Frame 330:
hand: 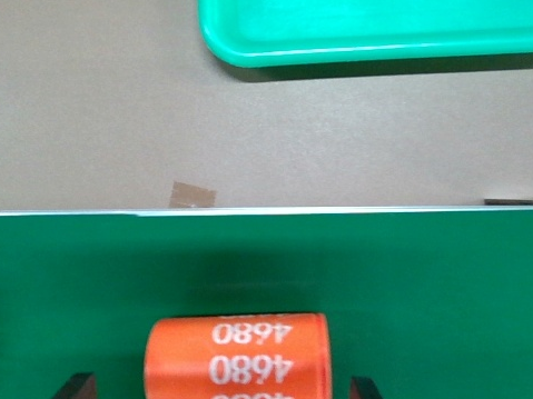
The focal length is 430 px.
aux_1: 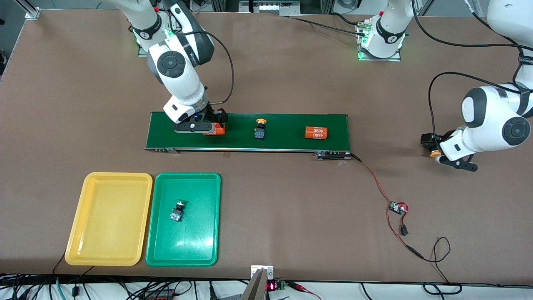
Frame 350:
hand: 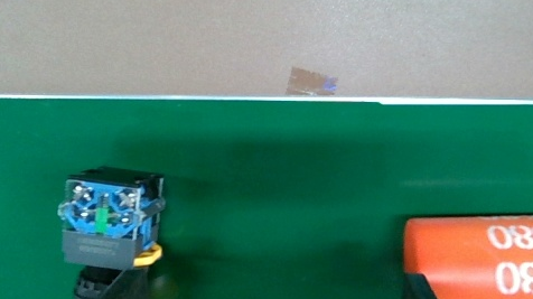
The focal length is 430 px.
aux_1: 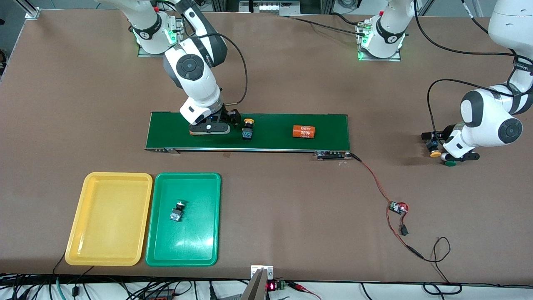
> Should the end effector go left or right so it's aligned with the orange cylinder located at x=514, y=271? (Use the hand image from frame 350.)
Right
